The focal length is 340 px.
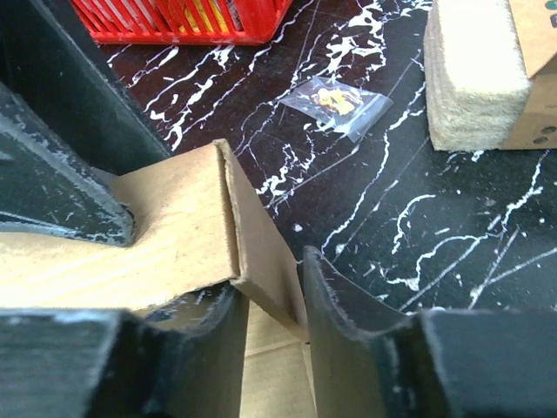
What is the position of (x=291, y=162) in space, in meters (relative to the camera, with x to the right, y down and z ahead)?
(0.006, -0.032, 0.217)

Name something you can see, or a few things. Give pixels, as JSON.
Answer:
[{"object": "small clear bag", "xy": [335, 103]}]

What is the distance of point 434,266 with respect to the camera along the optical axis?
6.44 inches

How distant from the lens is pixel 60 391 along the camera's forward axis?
0.030m

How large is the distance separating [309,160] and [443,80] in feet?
0.277

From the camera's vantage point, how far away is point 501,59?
15.2 cm

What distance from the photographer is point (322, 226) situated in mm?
189

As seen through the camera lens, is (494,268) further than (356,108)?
No

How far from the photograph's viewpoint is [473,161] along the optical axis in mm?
185

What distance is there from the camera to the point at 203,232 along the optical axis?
0.317 feet

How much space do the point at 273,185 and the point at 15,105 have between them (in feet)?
0.467

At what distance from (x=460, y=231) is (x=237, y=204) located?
122 mm

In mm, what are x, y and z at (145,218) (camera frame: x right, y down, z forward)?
(-42, 2, 105)

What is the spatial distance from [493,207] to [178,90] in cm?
24.6

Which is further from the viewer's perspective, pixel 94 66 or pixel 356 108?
pixel 356 108

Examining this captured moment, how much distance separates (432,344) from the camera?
1.28 inches

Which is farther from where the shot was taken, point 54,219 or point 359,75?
point 359,75

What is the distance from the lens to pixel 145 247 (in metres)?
0.099
